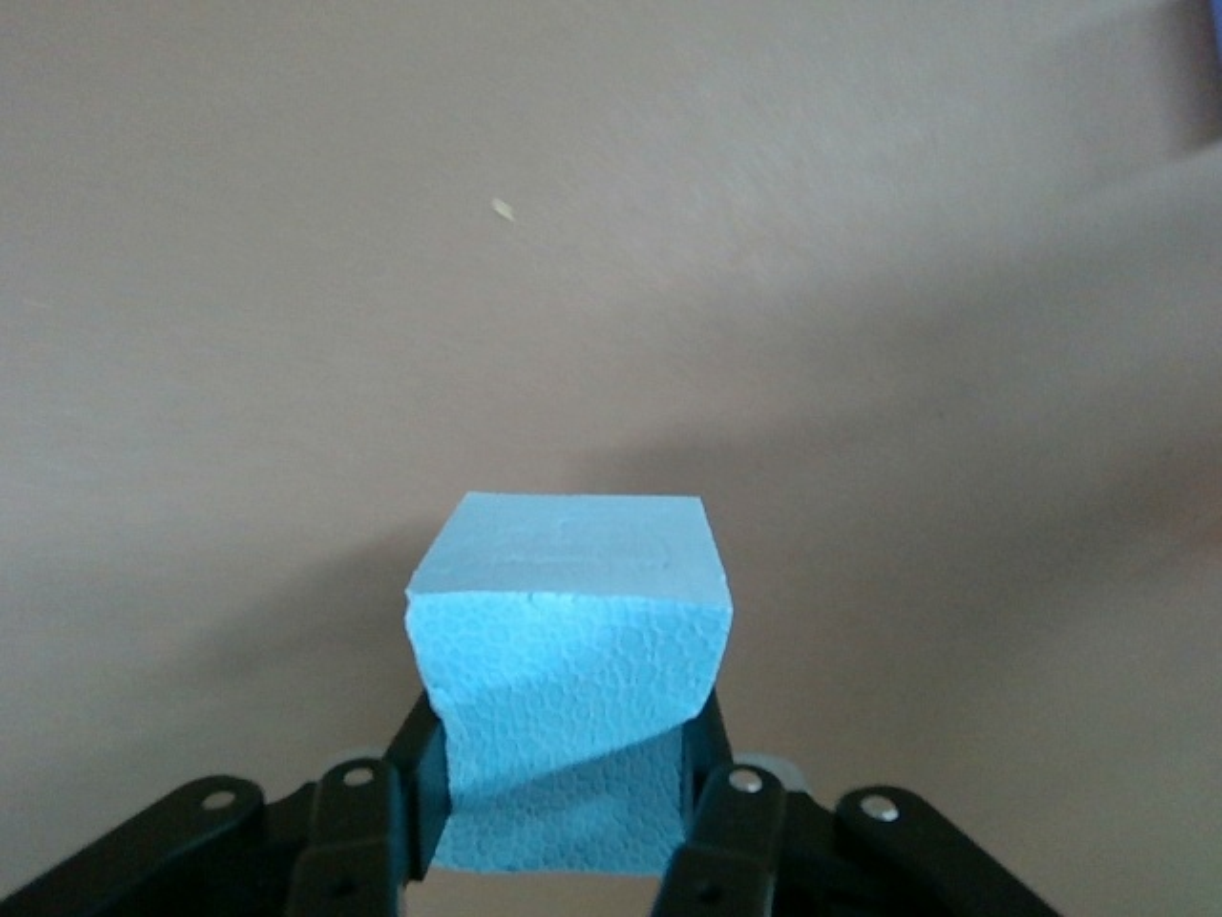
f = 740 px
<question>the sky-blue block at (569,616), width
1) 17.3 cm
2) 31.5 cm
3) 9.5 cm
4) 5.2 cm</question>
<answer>4</answer>
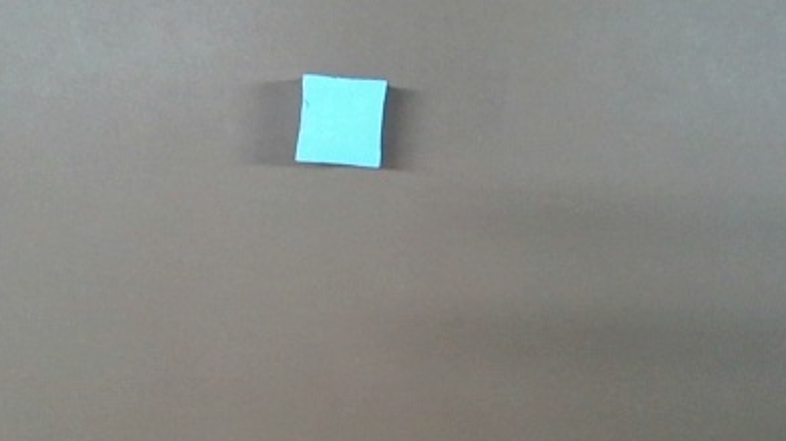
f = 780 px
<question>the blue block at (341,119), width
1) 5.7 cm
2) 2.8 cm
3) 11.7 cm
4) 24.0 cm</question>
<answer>1</answer>
